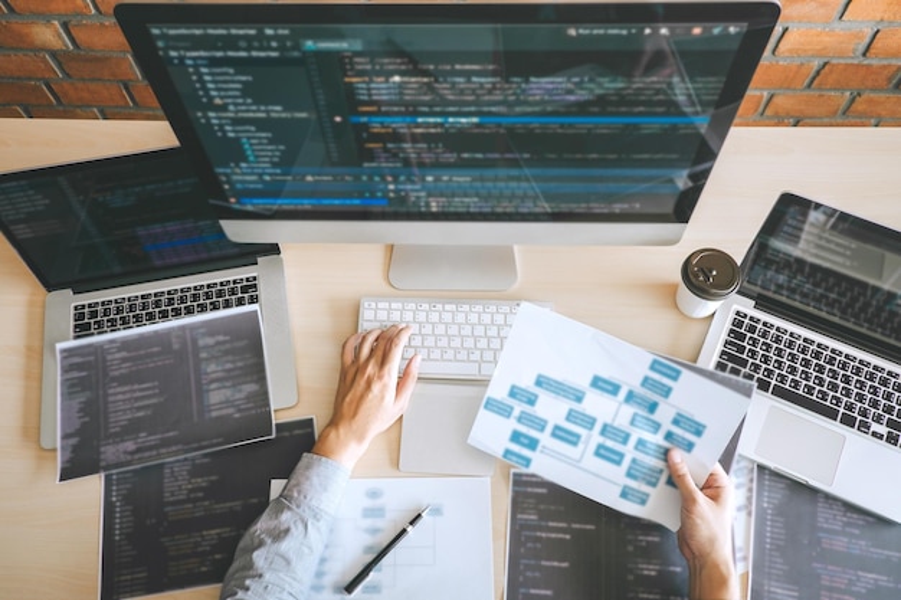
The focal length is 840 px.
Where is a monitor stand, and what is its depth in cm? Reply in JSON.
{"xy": [452, 268], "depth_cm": 121.7}
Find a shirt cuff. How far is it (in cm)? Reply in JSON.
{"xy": [317, 484], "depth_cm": 106.7}
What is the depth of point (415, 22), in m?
0.872
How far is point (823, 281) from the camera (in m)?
1.171
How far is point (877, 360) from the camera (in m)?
1.132
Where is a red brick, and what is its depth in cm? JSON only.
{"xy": [821, 42], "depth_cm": 163.4}
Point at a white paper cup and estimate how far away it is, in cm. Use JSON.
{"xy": [707, 282], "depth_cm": 112.0}
